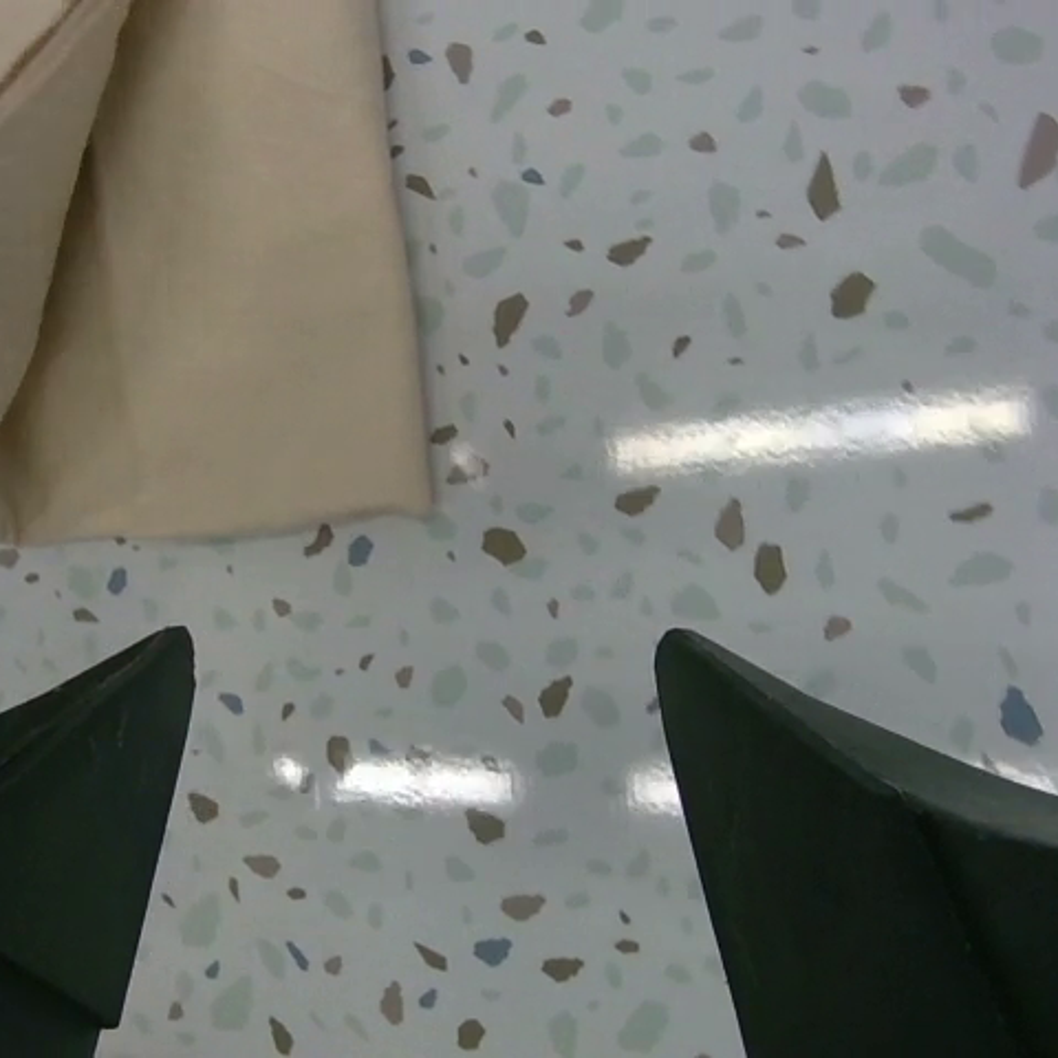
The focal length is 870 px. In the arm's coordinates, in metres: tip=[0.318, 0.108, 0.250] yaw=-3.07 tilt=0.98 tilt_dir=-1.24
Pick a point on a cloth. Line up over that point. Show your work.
Cloth: pixel (117, 309)
Where the gripper would land: (633, 610)
Gap right in the picture ≈ -0.244 m
Gap up in the picture ≈ 0.148 m
Picture right, in the arm's axes = (cos(yaw), sin(yaw)) = (cos(-3.07), sin(-3.07)) = (-0.997, -0.072)
Picture up, in the arm's axes = (-sin(yaw), cos(yaw)) = (0.072, -0.997)
Move = gap right × picture right + gap up × picture up = -0.244 × (-0.997, -0.072) + 0.148 × (0.072, -0.997) = (0.254, -0.130) m
Goal = tip + move = (0.318, 0.108) + (0.254, -0.130) = (0.572, -0.022) m
Distance to move = √(0.254² + (-0.130)²) = 0.285 m
Lined up already (within 0.02 m)? 0.285 ≥ 0.02, so no
